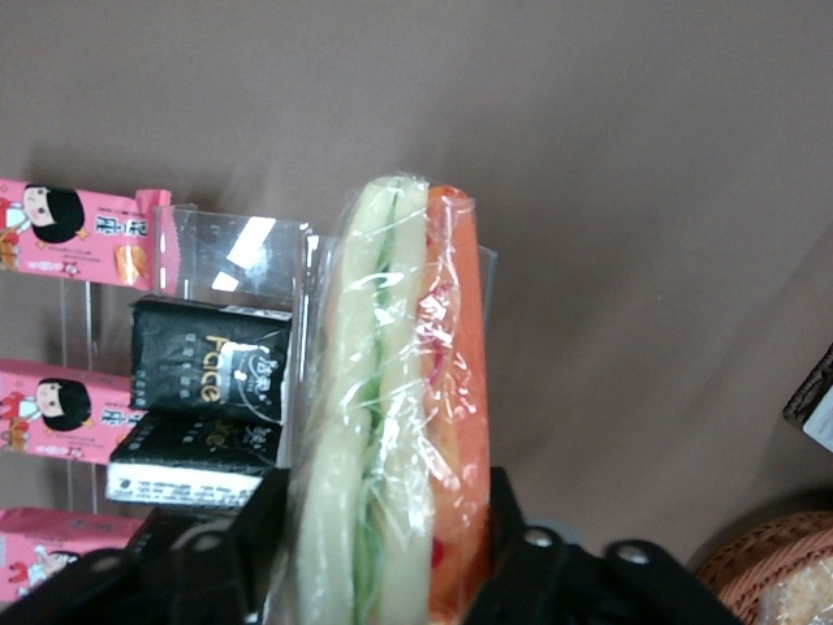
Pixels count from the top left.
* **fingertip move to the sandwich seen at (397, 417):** right: 4 mm / up: 31 mm / back: 26 mm
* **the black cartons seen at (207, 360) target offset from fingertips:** left: 89 mm / up: 22 mm / forward: 77 mm
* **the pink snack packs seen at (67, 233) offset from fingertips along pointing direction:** 121 mm
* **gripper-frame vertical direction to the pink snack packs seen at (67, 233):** up
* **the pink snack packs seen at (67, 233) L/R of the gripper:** left
